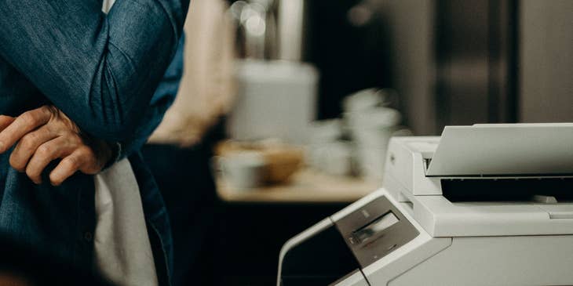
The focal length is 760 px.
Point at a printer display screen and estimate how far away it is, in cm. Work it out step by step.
Pixel: (375, 226)
Opposite edges: (355, 239), (395, 215)
Apparent span = sqrt((395 - 355)^2 + (239 - 215)^2) = 47 px
Real span: about 5.5 cm
Depth = focal length * real span / apparent span = 760 * 5.5 / 47 = 88.9 cm
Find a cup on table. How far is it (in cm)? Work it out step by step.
Pixel: (242, 169)
Opposite edges: (215, 163), (265, 173)
Apparent span = sqrt((265 - 215)^2 + (173 - 163)^2) = 51 px
Real span: about 10.6 cm
Depth = focal length * real span / apparent span = 760 * 10.6 / 51 = 158.0 cm
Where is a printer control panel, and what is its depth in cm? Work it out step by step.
Pixel: (375, 230)
Opposite edges: (344, 237), (410, 222)
Apparent span = sqrt((410 - 344)^2 + (237 - 222)^2) = 68 px
Real span: about 7.9 cm
Depth = focal length * real span / apparent span = 760 * 7.9 / 68 = 88.3 cm
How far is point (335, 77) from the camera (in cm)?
206.5
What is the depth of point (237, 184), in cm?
156.9
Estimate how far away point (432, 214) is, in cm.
79.4
